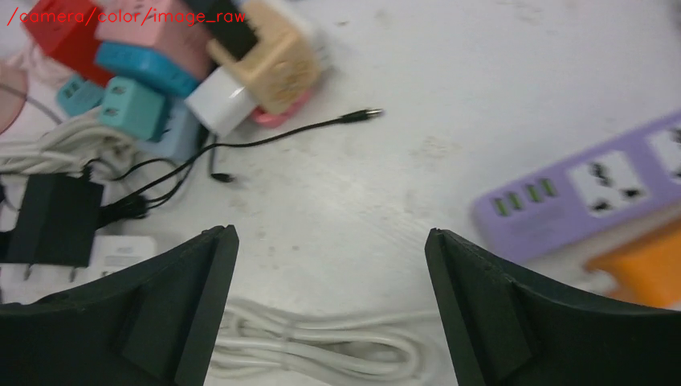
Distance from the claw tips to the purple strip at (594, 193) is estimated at 0.178 m.
